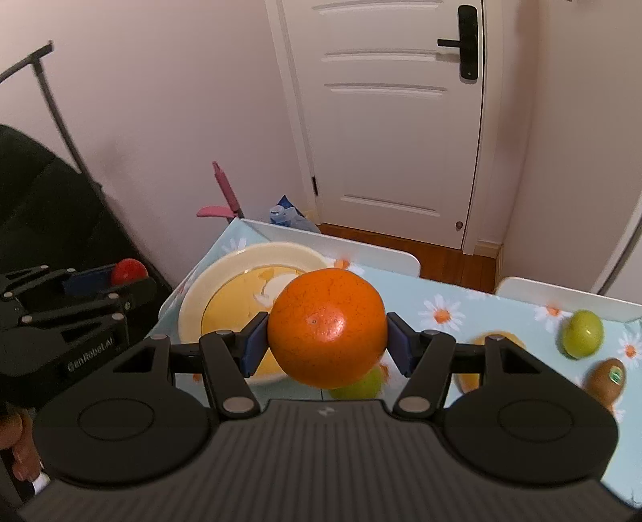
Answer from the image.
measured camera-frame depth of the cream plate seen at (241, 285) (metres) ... 0.393
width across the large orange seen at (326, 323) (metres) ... 0.050
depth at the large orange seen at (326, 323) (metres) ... 0.113
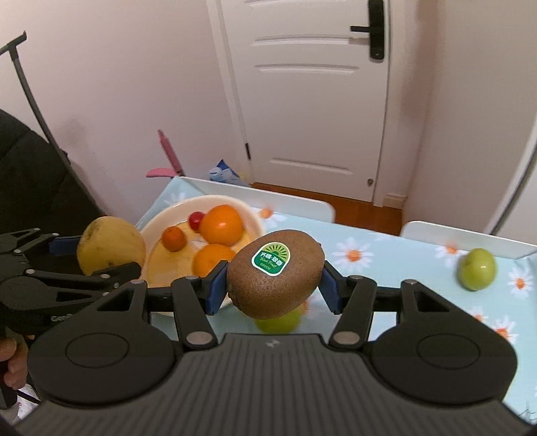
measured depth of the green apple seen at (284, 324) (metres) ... 0.232
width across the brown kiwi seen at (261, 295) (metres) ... 0.055
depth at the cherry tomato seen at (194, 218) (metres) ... 0.361
